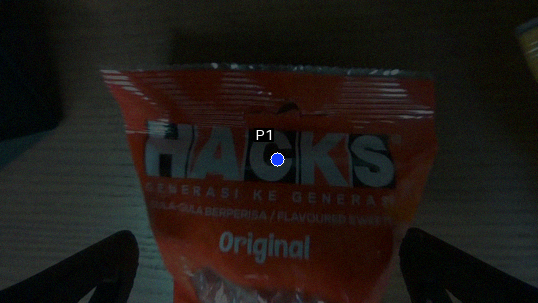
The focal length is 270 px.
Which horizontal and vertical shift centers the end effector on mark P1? 0.4 centimeters right; 3.1 centimeters up
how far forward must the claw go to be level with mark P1 0.7 centimeters
